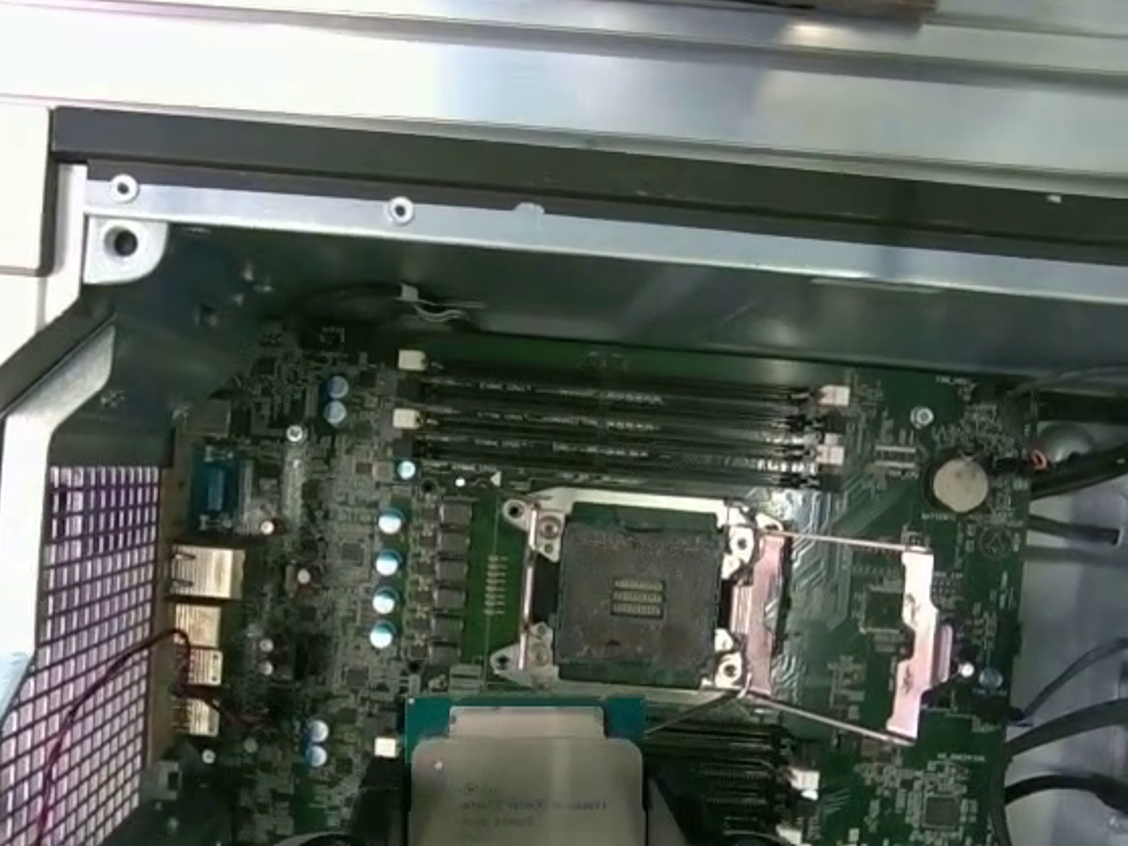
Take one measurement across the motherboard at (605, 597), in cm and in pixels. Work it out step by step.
Real span ≈ 30.0 cm
Opposite edges: (187, 577), (1015, 618)
Apparent span = sqrt((1015 - 187)^2 + (618 - 577)^2) = 829 px
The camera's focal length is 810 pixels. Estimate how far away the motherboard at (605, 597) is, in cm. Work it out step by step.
Distance = focal length * real span / apparent span = 810 * 30.0 / 829 = 29.3 cm
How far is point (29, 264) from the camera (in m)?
0.14
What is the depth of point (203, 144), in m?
0.14
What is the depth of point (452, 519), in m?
0.29
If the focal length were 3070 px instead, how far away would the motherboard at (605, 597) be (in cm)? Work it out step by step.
Distance = focal length * real span / apparent span = 3070 * 30.0 / 829 = 111.1 cm
